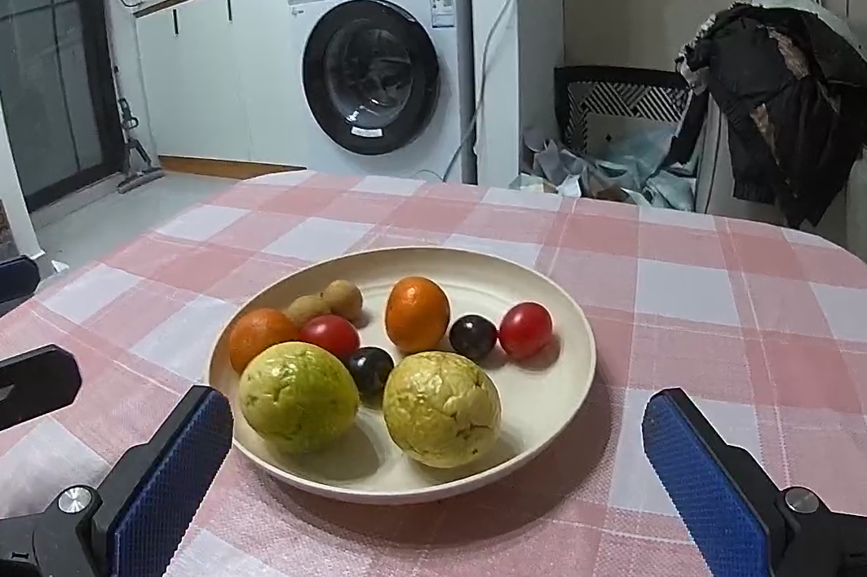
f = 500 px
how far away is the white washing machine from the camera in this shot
133 centimeters
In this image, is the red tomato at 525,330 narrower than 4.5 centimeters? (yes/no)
yes
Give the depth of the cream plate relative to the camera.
23 centimeters
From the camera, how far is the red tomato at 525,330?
25 centimeters
